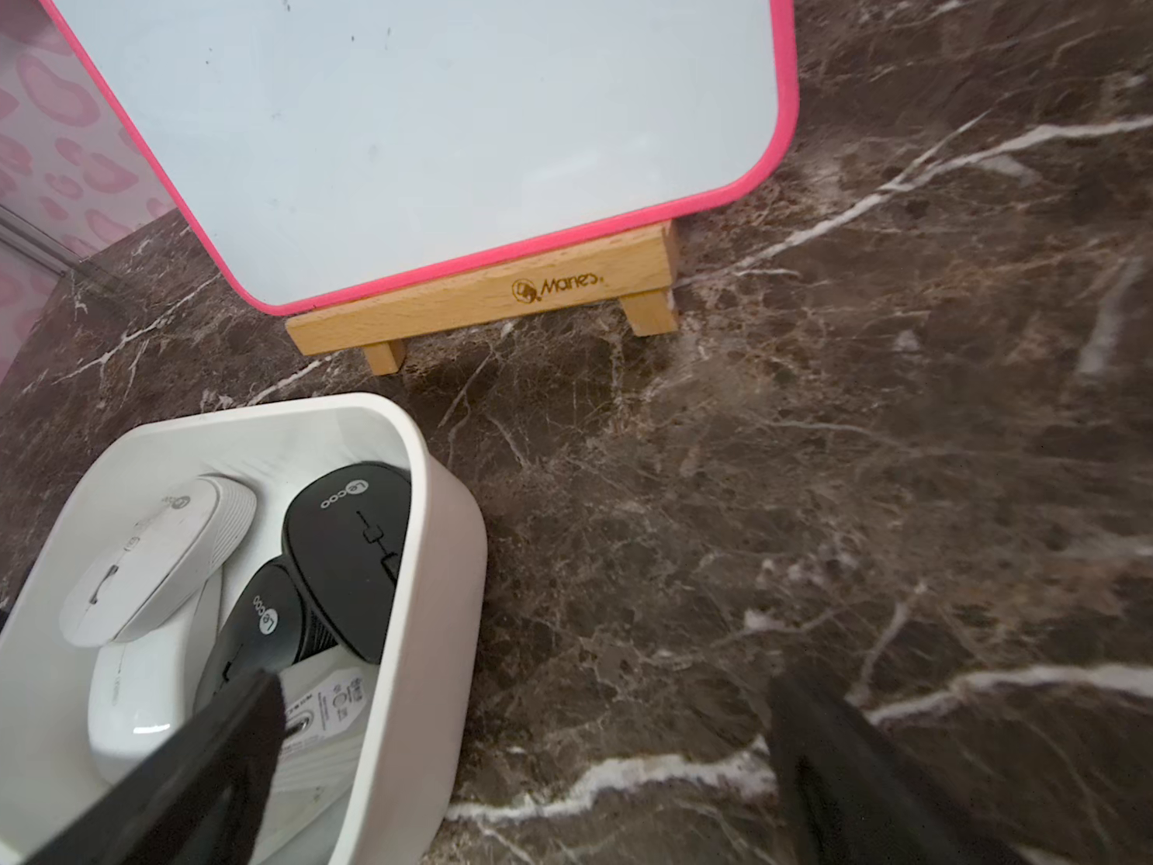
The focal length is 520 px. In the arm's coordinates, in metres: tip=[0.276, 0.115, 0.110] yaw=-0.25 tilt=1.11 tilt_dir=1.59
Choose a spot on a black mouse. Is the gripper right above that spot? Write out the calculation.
Black mouse: at (348, 513)
Going straight down, the gripper lands at: (661, 730)
Error right in the picture ≈ -0.106 m
Error up in the picture ≈ 0.070 m
Picture right, in the arm's axes = (cos(yaw), sin(yaw)) = (cos(-0.25), sin(-0.25)) = (0.969, -0.247)
Picture up, in the arm's axes = (-sin(yaw), cos(yaw)) = (0.247, 0.969)
Move = error right * picture right + error up * picture up = -0.106 * (0.969, -0.247) + 0.070 * (0.247, 0.969) = (-0.085, 0.094) m
New position = tip + move = (0.276, 0.115) + (-0.085, 0.094) = (0.191, 0.209) m
Distance to move = sqrt((-0.085)^2 + 0.094^2) = 0.127 m
Lined up (within 0.02 m)? 0.127 >= 0.02, so no
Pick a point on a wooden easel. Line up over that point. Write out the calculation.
Wooden easel: at (623, 268)
Going straight down, the gripper lands at: (661, 730)
Error right in the picture ≈ 0.021 m (measured in the arm's xy plane; from this camera angle, the point appears left of the landing spot)
Error up in the picture ≈ 0.130 m
Picture right, in the arm's axes = (cos(yaw), sin(yaw)) = (cos(-0.25), sin(-0.25)) = (0.969, -0.247)
Picture up, in the arm's axes = (-sin(yaw), cos(yaw)) = (0.247, 0.969)
Move = error right * picture right + error up * picture up = 0.021 * (0.969, -0.247) + 0.130 * (0.247, 0.969) = (0.052, 0.121) m
New position = tip + move = (0.276, 0.115) + (0.052, 0.121) = (0.328, 0.236) m
Distance to move = sqrt(0.052^2 + 0.121^2) = 0.132 m
Already lined up (within 0.02 m)? 0.132 >= 0.02, so no
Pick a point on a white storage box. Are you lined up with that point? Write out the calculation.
White storage box: at (22, 785)
Going straight down, the gripper lands at: (661, 730)
Error right in the picture ≈ -0.258 m
Error up in the picture ≈ -0.019 m
Picture right, in the arm's axes = (cos(yaw), sin(yaw)) = (cos(-0.25), sin(-0.25)) = (0.969, -0.247)
Picture up, in the arm's axes = (-sin(yaw), cos(yaw)) = (0.247, 0.969)
Move = error right * picture right + error up * picture up = -0.258 * (0.969, -0.247) + (-0.019) * (0.247, 0.969) = (-0.255, 0.045) m
New position = tip + move = (0.276, 0.115) + (-0.255, 0.045) = (0.021, 0.160) m
Distance to move = sqrt((-0.255)^2 + 0.045^2) = 0.259 m
Lined up (within 0.02 m)? 0.259 >= 0.02, so no
